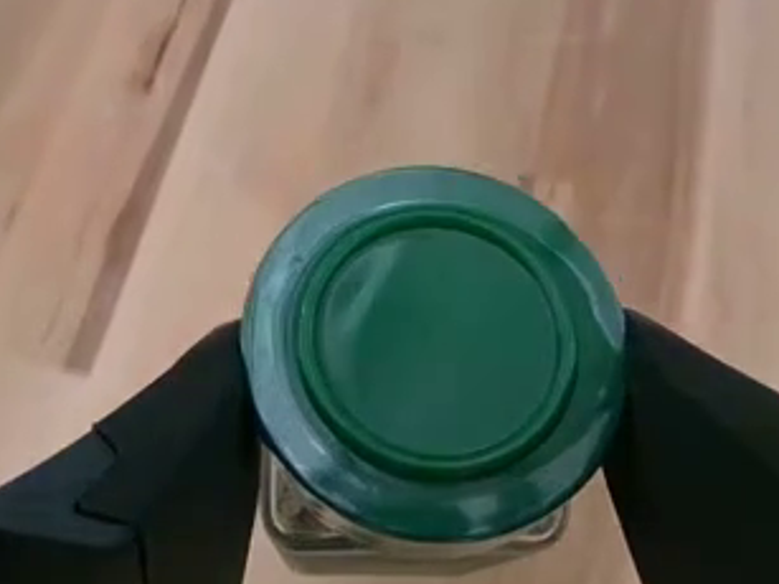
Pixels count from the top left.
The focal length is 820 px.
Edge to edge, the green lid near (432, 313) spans 0.041 meters.
